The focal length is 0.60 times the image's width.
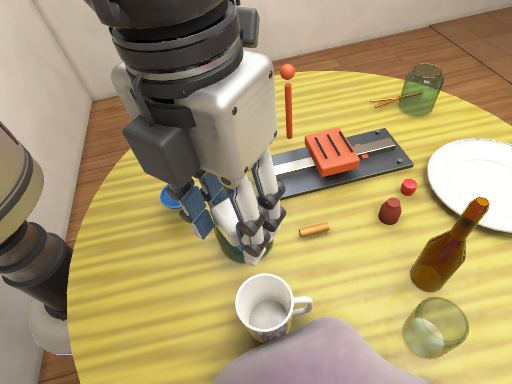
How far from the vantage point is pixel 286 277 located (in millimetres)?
601

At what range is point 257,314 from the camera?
21.97 inches

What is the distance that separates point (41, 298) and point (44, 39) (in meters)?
1.810

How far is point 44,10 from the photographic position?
197.5 centimetres

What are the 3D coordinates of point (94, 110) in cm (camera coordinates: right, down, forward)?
(-123.4, -62.3, 239.5)

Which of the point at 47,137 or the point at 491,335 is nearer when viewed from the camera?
the point at 491,335

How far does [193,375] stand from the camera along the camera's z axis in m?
0.513

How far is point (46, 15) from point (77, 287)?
6.987 feet

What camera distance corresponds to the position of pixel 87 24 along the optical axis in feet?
6.838

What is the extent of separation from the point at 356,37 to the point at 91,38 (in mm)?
2019

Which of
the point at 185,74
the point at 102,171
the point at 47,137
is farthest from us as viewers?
the point at 102,171

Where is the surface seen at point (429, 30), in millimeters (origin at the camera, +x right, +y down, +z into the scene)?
(1445, -1345, 2610)

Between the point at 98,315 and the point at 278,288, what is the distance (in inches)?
13.79

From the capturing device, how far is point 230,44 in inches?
5.93

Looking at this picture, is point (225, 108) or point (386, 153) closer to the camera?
point (225, 108)

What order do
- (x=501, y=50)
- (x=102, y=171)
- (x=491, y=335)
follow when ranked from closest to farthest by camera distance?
1. (x=491, y=335)
2. (x=102, y=171)
3. (x=501, y=50)

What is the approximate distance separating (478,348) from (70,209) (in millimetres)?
1904

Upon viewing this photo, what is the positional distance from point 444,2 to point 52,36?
295.2 cm

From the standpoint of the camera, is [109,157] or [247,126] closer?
[247,126]

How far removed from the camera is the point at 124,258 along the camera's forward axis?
66.6 cm

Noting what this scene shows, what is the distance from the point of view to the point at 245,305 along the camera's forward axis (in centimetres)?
53.1

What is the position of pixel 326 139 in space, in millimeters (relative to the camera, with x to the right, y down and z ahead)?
(167, -124, 740)

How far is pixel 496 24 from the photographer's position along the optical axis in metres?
2.535
